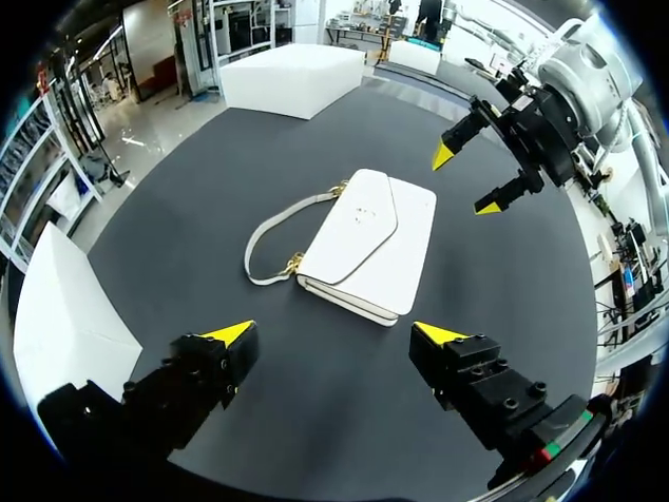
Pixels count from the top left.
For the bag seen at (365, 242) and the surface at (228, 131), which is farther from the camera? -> the surface at (228, 131)
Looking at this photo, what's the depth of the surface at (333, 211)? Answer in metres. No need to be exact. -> 0.30 m
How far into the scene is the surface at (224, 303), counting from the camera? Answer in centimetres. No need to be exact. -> 27 cm
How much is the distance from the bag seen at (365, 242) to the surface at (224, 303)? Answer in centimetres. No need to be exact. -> 20 cm
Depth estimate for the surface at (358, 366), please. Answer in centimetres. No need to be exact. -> 25 cm
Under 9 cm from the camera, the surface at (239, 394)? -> no
